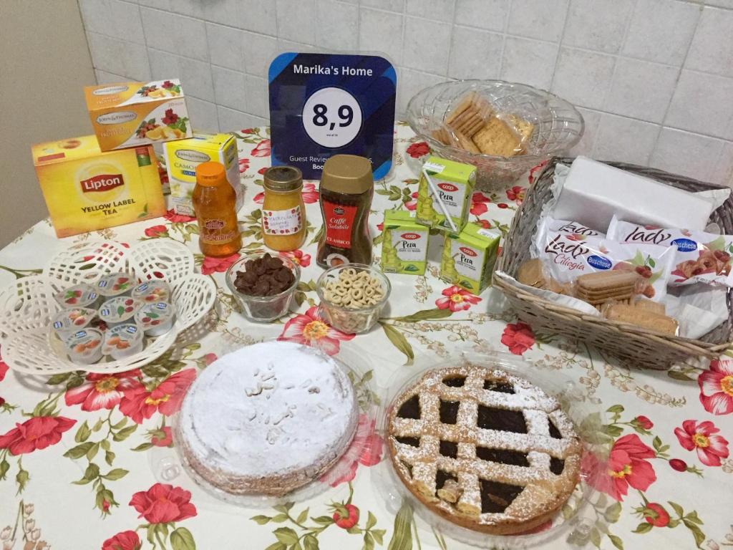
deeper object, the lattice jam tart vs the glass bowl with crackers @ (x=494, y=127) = The glass bowl with crackers
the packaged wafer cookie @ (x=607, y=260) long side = 6.7 in
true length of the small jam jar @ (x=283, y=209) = 4.6 in
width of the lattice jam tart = 8.5 in
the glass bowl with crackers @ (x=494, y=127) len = 10.7 in
